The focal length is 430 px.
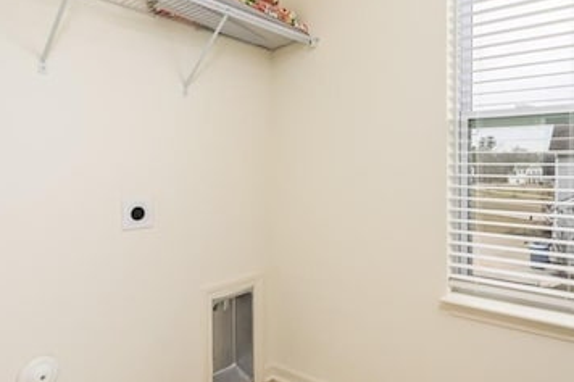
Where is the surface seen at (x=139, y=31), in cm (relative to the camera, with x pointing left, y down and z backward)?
(57, -63, -170)

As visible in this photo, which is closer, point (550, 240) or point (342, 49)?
point (550, 240)

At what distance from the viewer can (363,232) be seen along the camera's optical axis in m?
1.89

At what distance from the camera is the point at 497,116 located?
153cm

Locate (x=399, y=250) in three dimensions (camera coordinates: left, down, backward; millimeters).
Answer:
(-481, 249, -1773)

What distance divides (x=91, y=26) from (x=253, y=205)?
1050mm

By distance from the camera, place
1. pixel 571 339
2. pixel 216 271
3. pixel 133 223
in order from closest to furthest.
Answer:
pixel 571 339
pixel 133 223
pixel 216 271

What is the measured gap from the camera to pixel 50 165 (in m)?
1.51

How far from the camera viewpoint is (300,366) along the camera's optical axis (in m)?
2.18

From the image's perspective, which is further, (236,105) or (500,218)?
(236,105)

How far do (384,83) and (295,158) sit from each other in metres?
0.60

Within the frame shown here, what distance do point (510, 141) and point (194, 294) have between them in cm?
145

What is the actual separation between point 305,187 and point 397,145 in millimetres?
546

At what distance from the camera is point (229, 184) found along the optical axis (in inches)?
81.3

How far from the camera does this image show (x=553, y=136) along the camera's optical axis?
141cm

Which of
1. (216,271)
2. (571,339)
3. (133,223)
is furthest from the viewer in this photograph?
(216,271)

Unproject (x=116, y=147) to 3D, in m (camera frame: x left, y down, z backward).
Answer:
(0.63, -0.17, -1.66)

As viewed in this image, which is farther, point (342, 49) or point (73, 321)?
point (342, 49)

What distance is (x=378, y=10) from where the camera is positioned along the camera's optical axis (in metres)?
1.77

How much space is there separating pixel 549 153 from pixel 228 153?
1.36 m

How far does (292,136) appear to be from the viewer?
215cm

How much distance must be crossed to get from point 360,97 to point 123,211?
42.4 inches

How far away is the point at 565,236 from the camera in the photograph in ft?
4.58
